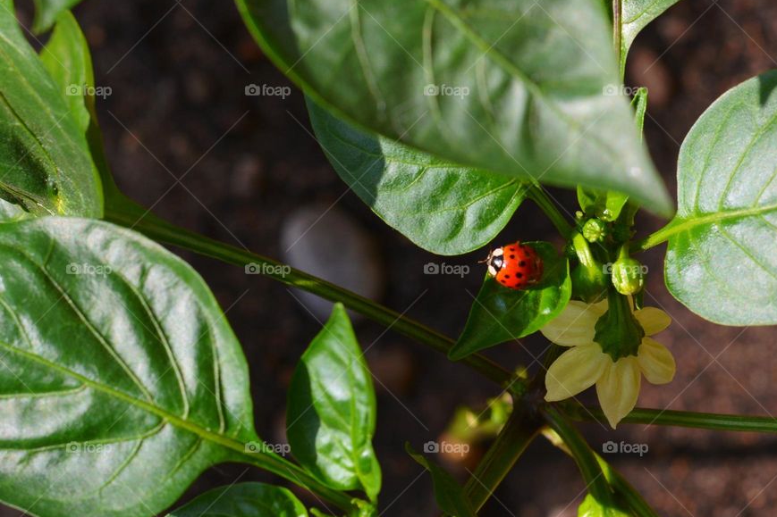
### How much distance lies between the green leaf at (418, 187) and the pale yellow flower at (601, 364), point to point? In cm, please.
3.2 cm or so.

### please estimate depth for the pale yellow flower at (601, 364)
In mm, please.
172 mm, roughly.

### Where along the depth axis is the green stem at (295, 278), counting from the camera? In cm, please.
It's 18.0 cm away.

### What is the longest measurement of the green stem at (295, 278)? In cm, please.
Best guess, 5.8 cm.

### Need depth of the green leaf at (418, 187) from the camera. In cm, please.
Roughly 17.7 cm from the viewpoint.

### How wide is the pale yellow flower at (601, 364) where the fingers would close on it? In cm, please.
About 1.7 cm.

